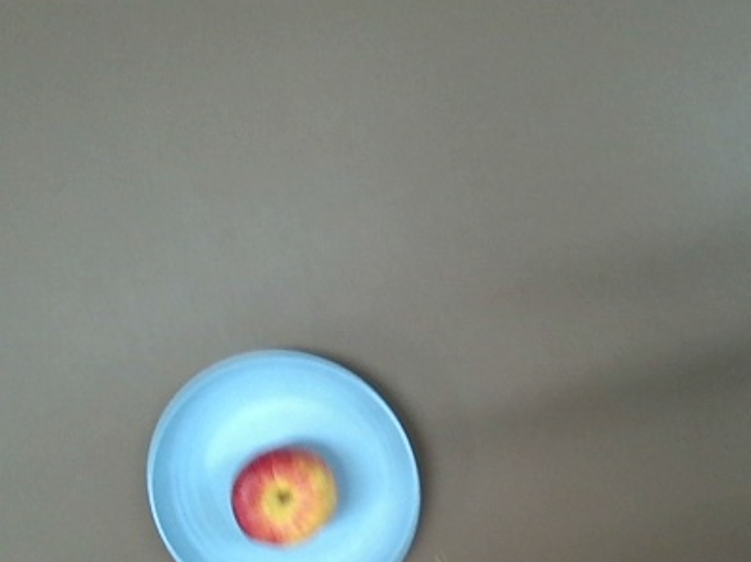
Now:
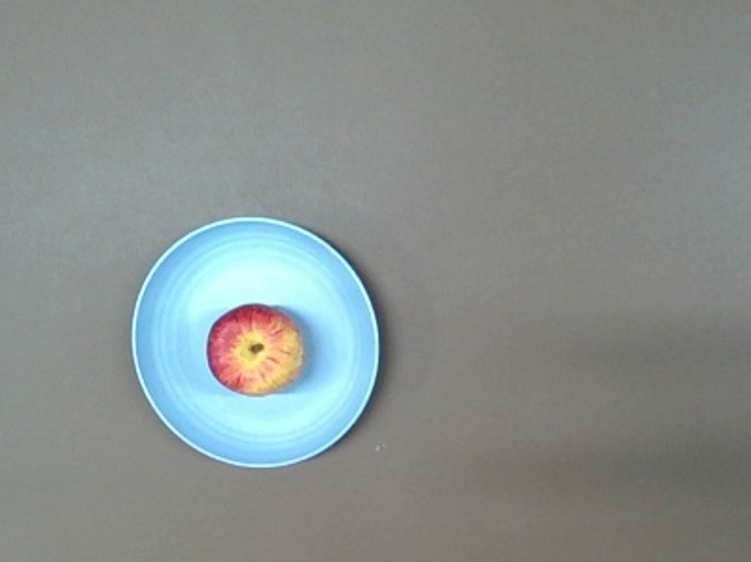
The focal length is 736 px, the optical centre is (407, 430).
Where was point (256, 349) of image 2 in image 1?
[284, 498]
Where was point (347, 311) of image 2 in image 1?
[371, 428]
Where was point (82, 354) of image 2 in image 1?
[104, 534]
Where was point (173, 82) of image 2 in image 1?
[133, 233]
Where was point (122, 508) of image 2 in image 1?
out of view
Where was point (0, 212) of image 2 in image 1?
out of view
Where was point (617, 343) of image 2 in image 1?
[672, 393]
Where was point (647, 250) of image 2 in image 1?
[682, 286]
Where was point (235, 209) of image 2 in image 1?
[228, 348]
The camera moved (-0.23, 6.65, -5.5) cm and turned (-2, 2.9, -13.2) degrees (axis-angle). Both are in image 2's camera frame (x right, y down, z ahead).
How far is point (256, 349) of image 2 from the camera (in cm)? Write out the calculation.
Match in image 1: (284, 498)
Lens distortion: small
Without the rotation = (284, 498) rotated by (2, -2.9, 13.2) degrees = (236, 439)
Shift in y = 439 − 349 = 90 px
Pixels from centre = 439 − 430 = 9 px
Depth = (focal length × move down − pixels from centre × move ahead) ÷ shift = (736 × 6.65 − 9 × (-5.5)) ÷ 90 = (4894.4 − (-49.5)) ÷ 90 = 4943.9 ÷ 90 = 54.9 cm
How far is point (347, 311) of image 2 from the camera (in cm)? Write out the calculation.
Match in image 1: (371, 428)
Lens distortion: small
Without the rotation = (371, 428) rotated by (2, -2.9, 13.2) degrees = (338, 390)
Shift in y = 390 − 311 = 79 px
Pixels from centre = 390 − 430 = -40 px
Depth = (focal length × move down − pixels from centre × move ahead) ÷ shift = (736 × 6.65 − (-40) × (-5.5)) ÷ 79 = (4894.4 − 220) ÷ 79 = 4674.4 ÷ 79 = 59.2 cm
